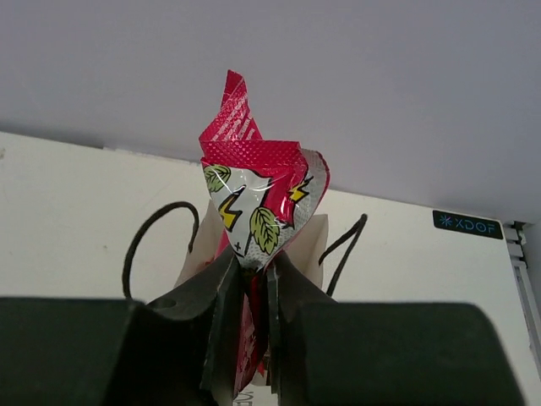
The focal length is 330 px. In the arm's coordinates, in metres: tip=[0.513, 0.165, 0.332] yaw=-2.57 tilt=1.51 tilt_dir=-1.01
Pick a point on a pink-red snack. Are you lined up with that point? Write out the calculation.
Pink-red snack: at (258, 191)
Going straight down, the gripper lands at: (256, 244)
Offset right in the image ≈ 0.000 m
Offset up in the image ≈ -0.011 m, after correcting for the viewing angle (in raw pixels, the point is above the landing spot)
Image right, in the arm's axes = (cos(yaw), sin(yaw)) = (cos(-2.57), sin(-2.57)) = (-0.841, -0.541)
Image up, in the arm's axes = (-sin(yaw), cos(yaw)) = (0.541, -0.841)
Move = offset right × image right + offset up × image up = 0.000 × (-0.841, -0.541) + (-0.011) × (0.541, -0.841) = (-0.006, 0.009) m
New position = tip + move = (0.513, 0.165) + (-0.006, 0.009) = (0.507, 0.174) m
Distance to move = √((-0.006)² + 0.009²) = 0.011 m
Lined up (within 0.02 m)? 0.011 < 0.02, so yes
